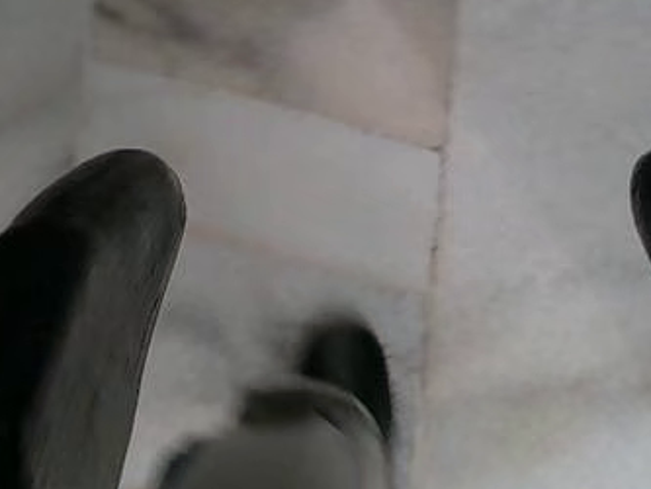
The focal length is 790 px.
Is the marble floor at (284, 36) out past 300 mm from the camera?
yep

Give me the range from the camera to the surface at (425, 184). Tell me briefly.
The depth of the surface at (425, 184) is 643 mm.

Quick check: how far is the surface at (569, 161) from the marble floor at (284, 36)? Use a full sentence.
As the crow flies, the surface at (569, 161) to the marble floor at (284, 36) is 252 mm.

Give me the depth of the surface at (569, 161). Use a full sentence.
The estimated depth of the surface at (569, 161) from the camera is 635 mm.

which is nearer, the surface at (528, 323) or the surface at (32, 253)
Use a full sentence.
Comparing the surface at (528, 323) and the surface at (32, 253), the smaller distance from the camera belongs to the surface at (32, 253).

